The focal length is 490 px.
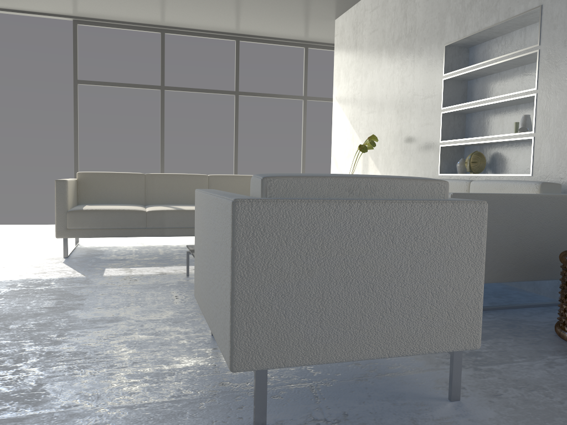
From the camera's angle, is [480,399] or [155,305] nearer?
[480,399]

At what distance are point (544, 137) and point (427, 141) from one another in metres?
1.19

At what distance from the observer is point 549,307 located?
2.55 m

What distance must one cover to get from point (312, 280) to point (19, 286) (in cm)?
217

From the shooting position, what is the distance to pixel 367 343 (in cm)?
133

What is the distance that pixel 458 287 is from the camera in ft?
4.59

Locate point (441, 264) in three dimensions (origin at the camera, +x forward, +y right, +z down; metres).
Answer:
(1.38, 0.44, 0.15)

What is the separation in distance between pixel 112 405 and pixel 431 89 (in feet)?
11.1

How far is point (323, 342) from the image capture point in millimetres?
1291

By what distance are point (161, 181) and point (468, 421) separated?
11.8ft

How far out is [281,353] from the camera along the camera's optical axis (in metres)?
1.26

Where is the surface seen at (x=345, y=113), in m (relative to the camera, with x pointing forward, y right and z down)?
(5.48, 0.69, -1.10)

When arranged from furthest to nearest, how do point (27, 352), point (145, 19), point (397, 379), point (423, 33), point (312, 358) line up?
point (145, 19)
point (423, 33)
point (27, 352)
point (397, 379)
point (312, 358)

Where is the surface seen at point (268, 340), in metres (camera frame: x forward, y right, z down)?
(1.25, -0.04, 0.32)

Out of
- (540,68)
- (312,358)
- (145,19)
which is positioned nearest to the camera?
(312,358)

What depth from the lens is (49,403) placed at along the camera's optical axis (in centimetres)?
138

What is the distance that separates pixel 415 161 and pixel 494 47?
1.05m

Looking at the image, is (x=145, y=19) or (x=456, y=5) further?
(x=145, y=19)

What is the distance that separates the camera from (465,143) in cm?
348

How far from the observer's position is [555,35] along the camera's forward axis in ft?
8.99

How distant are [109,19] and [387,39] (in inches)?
135

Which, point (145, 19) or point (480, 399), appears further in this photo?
point (145, 19)

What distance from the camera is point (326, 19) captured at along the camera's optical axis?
5.76 metres
